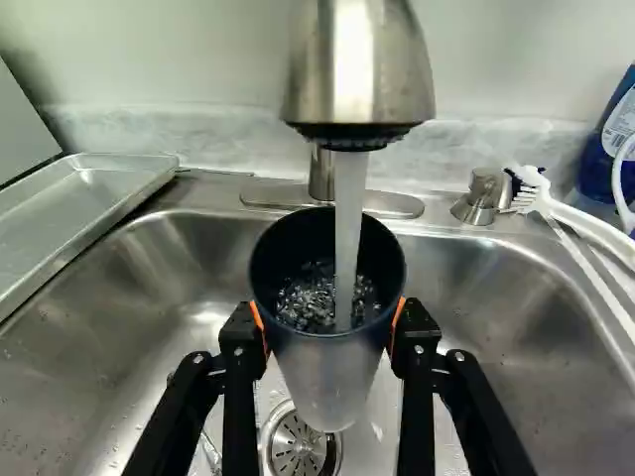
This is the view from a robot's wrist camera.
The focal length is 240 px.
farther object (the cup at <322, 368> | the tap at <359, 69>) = the cup
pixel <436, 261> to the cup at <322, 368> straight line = 0.260 meters
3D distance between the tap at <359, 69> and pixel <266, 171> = 0.372 meters
